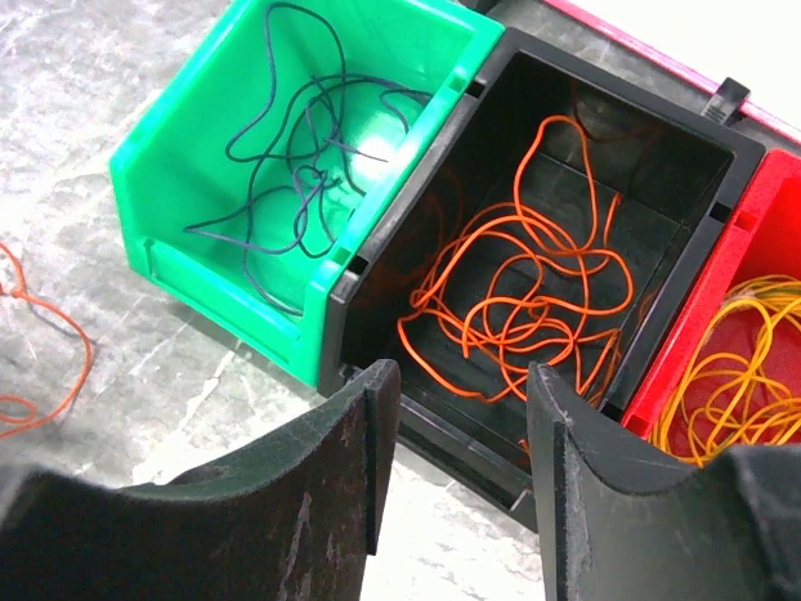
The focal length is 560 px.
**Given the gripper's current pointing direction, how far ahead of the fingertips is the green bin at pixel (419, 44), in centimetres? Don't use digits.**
nineteen centimetres

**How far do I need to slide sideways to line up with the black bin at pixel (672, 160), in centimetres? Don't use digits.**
right nine centimetres

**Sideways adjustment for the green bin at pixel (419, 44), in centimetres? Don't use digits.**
left three centimetres

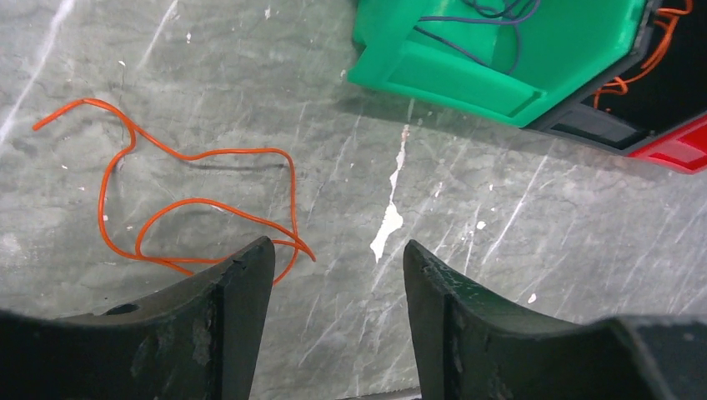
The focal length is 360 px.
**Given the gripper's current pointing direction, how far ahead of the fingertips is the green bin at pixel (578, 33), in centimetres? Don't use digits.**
ten centimetres

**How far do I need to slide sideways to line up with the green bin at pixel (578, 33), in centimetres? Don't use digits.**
right twelve centimetres

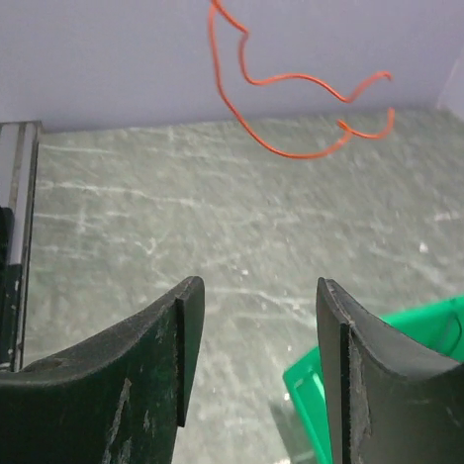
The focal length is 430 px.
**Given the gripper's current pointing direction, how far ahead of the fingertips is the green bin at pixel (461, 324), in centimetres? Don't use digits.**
ten centimetres

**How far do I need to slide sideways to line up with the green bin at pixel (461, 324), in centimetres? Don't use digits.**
right seventeen centimetres

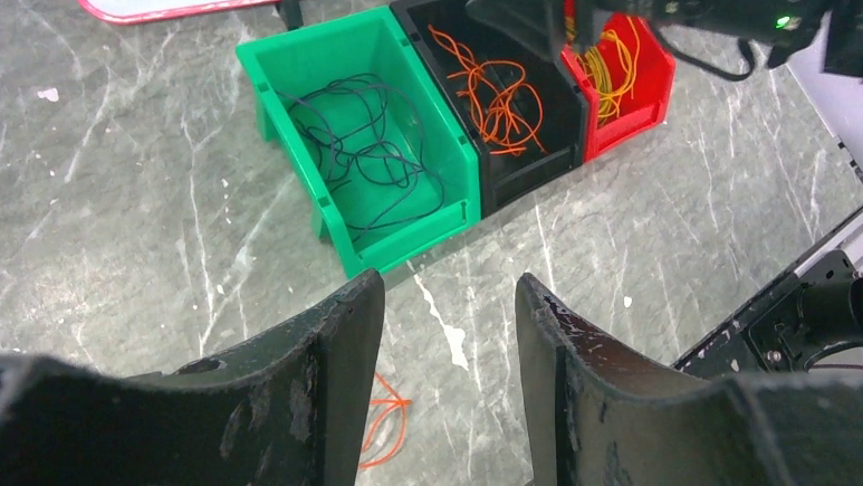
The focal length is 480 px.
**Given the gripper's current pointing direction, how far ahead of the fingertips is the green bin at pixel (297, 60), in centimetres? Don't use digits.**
twenty-four centimetres

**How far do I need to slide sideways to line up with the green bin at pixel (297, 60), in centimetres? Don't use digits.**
left twelve centimetres

